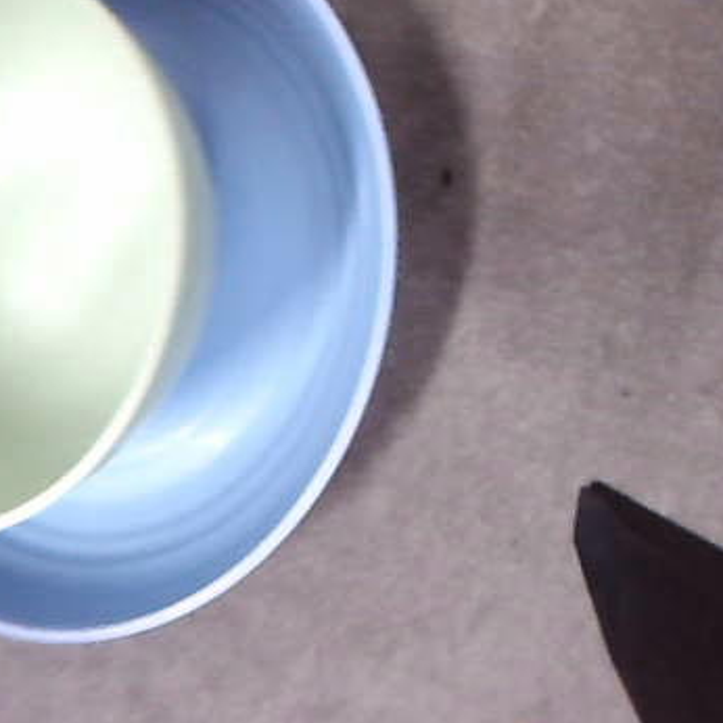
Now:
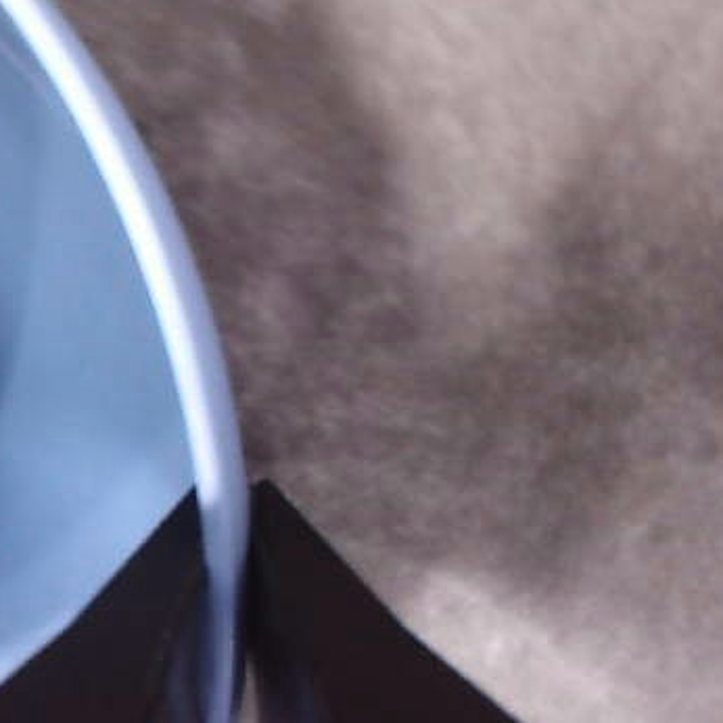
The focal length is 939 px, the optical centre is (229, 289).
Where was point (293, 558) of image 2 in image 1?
on the gripper
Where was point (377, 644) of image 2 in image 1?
on the gripper
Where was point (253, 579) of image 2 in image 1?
on the gripper
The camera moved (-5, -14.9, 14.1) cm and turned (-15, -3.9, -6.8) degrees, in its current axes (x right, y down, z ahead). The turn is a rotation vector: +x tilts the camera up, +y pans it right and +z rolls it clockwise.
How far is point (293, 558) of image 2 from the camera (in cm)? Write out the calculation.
In image 1: it moves with the camera, so can't triangulate
Estimated depth ≈ 9.9 cm
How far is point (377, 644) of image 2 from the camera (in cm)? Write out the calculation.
In image 1: it moves with the camera, so can't triangulate
Estimated depth ≈ 8.2 cm
